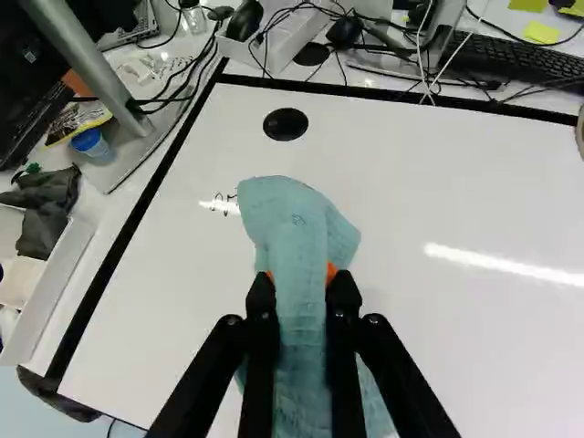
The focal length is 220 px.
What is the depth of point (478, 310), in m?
0.285
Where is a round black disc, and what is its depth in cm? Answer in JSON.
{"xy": [285, 123], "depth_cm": 43.1}
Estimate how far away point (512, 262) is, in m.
0.307
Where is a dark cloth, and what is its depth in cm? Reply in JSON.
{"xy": [56, 192], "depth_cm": 43.3}
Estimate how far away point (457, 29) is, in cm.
50.2
